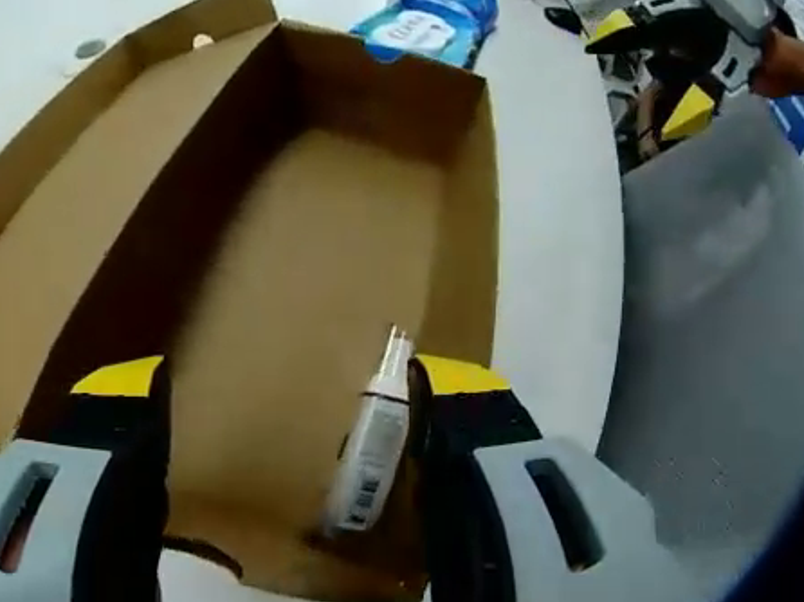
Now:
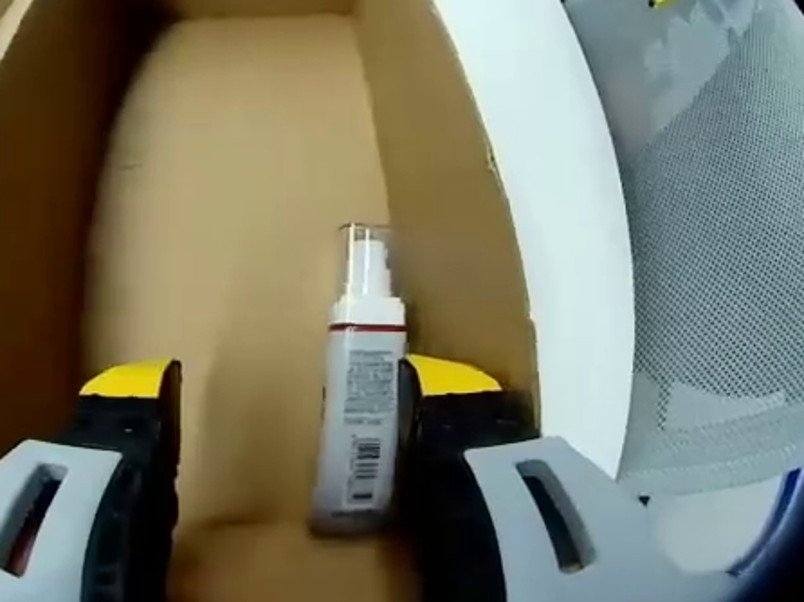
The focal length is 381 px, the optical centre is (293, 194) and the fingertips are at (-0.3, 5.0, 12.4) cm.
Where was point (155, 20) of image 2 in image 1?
[297, 116]
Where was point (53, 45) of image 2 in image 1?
[222, 119]
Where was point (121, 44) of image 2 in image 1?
[267, 127]
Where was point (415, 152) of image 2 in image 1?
[454, 287]
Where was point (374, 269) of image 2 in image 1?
[402, 360]
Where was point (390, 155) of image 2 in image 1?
[435, 283]
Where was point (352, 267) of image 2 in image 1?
[387, 355]
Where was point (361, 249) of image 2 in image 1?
[396, 344]
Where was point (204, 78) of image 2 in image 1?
[325, 180]
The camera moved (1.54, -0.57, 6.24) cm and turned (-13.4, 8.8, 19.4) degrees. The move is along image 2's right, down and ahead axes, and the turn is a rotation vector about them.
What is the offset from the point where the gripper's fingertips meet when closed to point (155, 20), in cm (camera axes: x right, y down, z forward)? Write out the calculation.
Same point in image 1: (297, 116)
Lens distortion: too large to triangulate
Depth by eye ≈ 22.1 cm
Right of the camera ≈ -9.1 cm
Down from the camera ≈ -11.5 cm
From the fingertips = (right, down, depth) - fingertips = (-9.1, -11.5, 22.1) - (-0.3, 5.0, 12.4) = (-8.8, -16.5, 9.7) cm
Between the fingers? no
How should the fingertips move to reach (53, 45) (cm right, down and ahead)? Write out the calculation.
Same point in image 1: (222, 119)
Lens distortion: too large to triangulate
Depth by eye ≈ 13.3 cm
Right of the camera ≈ -10.5 cm
Down from the camera ≈ -6.5 cm
From the fingertips = (right, down, depth) - fingertips = (-10.5, -6.5, 13.3) - (-0.3, 5.0, 12.4) = (-10.2, -11.5, 0.9) cm
Between the fingers? no
